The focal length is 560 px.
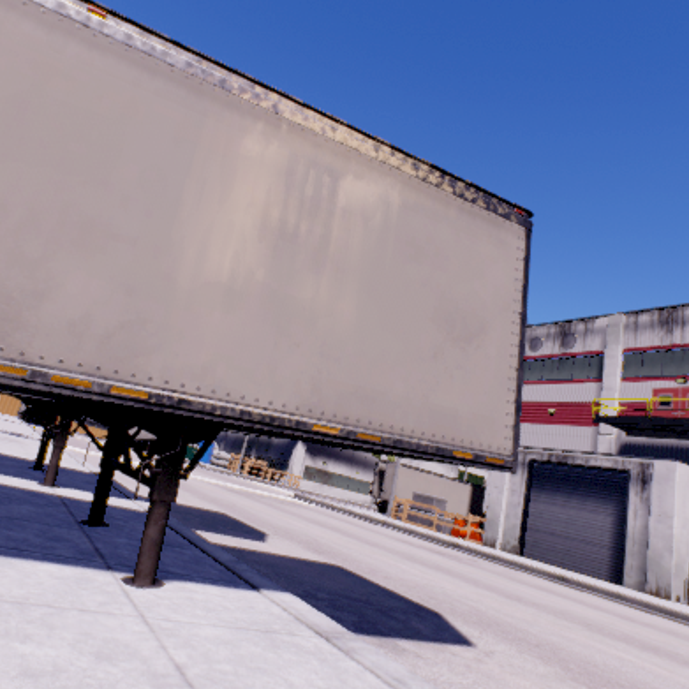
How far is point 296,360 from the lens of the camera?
465 centimetres

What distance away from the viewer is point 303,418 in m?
4.63

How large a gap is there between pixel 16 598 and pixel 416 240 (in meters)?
4.17

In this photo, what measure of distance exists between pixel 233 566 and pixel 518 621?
5.49 metres

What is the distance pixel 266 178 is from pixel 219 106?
2.29ft

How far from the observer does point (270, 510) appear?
19.4 m

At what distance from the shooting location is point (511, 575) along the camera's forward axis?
1816 cm

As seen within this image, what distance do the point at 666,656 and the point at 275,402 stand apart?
863 cm

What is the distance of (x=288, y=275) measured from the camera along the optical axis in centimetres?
467

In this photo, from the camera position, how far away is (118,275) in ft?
12.9

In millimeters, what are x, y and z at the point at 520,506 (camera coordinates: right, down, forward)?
(8239, 7504, 27855)

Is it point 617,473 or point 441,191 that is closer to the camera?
point 441,191

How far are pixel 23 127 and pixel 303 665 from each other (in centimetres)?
383

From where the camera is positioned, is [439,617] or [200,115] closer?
[200,115]

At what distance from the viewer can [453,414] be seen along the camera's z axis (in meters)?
5.51

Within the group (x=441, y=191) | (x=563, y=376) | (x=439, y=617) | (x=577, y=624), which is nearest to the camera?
(x=441, y=191)

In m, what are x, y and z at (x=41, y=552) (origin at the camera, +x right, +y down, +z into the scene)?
(-2.27, 1.53, 4.24)

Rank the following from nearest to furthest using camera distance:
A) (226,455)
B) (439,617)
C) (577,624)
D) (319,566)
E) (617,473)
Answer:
(439,617) → (319,566) → (577,624) → (617,473) → (226,455)

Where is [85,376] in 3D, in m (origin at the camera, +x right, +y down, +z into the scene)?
(-1.76, 0.20, 3.76)

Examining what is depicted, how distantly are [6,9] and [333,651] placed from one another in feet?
15.9

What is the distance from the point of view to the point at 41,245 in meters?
3.67

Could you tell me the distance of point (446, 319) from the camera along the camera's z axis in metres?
5.57

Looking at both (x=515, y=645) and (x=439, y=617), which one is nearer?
(x=515, y=645)
